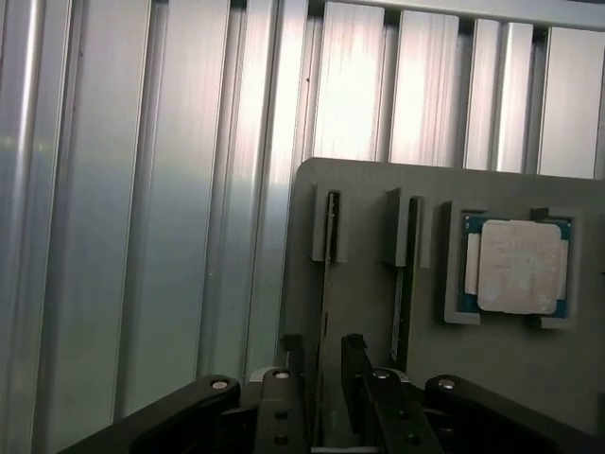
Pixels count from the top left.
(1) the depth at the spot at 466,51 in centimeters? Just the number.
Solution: 19.5
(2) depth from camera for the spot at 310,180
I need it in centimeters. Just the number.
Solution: 18.4
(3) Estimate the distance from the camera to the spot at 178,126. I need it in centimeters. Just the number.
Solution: 18.7
